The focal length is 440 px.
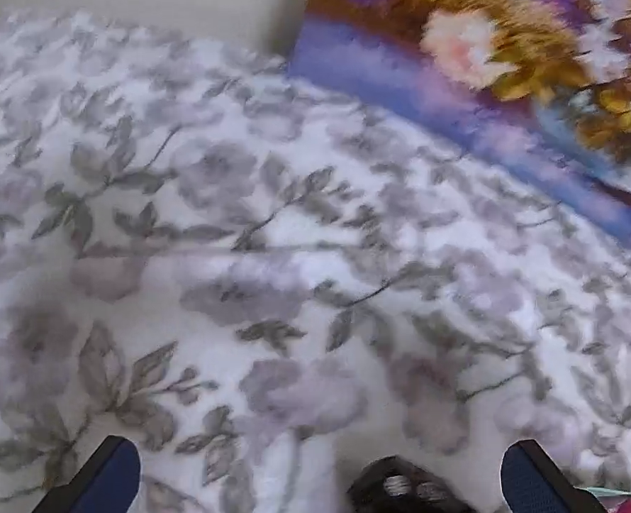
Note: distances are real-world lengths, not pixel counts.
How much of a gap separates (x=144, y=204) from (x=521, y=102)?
33.4 cm

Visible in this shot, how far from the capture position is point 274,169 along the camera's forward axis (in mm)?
330

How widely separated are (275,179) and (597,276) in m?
0.302

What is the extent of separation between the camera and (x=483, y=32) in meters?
0.333

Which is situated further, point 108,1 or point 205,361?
point 108,1

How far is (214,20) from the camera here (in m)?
0.451

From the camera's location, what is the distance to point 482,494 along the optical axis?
21.2 cm

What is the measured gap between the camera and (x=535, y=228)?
36.0 centimetres

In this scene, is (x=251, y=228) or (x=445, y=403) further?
(x=251, y=228)

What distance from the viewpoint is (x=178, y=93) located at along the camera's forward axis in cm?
37.0

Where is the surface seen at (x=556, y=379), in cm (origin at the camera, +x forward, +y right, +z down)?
(27.0, 17.4, 8.4)

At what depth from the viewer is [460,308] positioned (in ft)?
0.931

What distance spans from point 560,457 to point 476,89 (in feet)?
1.040

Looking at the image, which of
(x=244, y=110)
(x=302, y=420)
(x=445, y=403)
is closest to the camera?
(x=302, y=420)

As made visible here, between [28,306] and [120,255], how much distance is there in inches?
2.68

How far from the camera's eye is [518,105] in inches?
14.17

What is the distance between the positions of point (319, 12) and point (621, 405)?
0.433m

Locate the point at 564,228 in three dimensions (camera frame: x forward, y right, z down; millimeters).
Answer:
(374, 240, -34)

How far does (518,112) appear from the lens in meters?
0.364

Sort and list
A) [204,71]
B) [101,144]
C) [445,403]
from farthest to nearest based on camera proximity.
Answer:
1. [204,71]
2. [101,144]
3. [445,403]

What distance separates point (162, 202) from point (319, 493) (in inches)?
8.38

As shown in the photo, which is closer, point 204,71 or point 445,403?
point 445,403

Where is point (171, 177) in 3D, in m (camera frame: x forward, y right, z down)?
(0.305, -0.105, -0.060)
